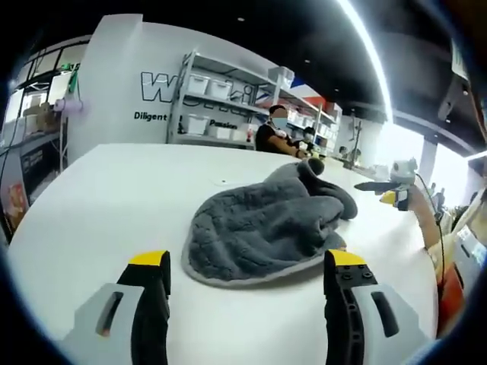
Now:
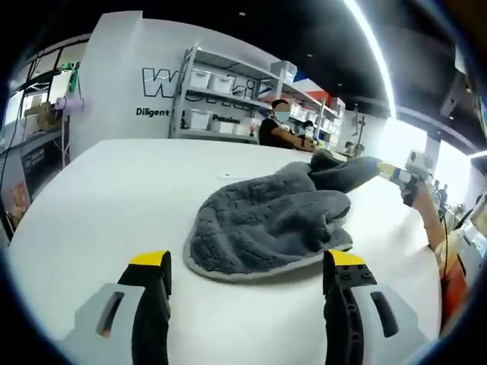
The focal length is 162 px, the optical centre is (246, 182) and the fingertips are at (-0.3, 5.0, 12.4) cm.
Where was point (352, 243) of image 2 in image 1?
[346, 247]
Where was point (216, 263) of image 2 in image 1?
[215, 270]
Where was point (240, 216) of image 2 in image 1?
[236, 222]
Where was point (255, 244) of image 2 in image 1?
[251, 250]
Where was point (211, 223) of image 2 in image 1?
[209, 230]
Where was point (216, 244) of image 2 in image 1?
[214, 252]
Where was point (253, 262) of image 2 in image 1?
[249, 268]
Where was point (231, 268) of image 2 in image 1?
[229, 274]
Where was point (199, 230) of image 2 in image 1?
[197, 236]
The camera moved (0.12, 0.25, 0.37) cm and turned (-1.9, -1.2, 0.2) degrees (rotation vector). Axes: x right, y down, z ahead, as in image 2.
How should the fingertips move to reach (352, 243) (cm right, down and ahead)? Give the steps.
Same point in image 1: (346, 247)
Lens distortion: too large to triangulate
Estimated depth ≈ 17.1 cm
Right of the camera ≈ 14.2 cm
Down from the camera ≈ 8.2 cm
Offset = (right, down, depth) − fingertips = (14.2, 8.2, 17.1) − (-0.3, 5.0, 12.4) = (14.5, 3.2, 4.7) cm
Between the fingers? no
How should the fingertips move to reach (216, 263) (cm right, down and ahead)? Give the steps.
Same point in image 1: (215, 270)
Lens distortion: too large to triangulate
Estimated depth ≈ 14.3 cm
Right of the camera ≈ -3.0 cm
Down from the camera ≈ 8.0 cm
Offset = (right, down, depth) − fingertips = (-3.0, 8.0, 14.3) − (-0.3, 5.0, 12.4) = (-2.7, 3.0, 1.9) cm
Between the fingers? no
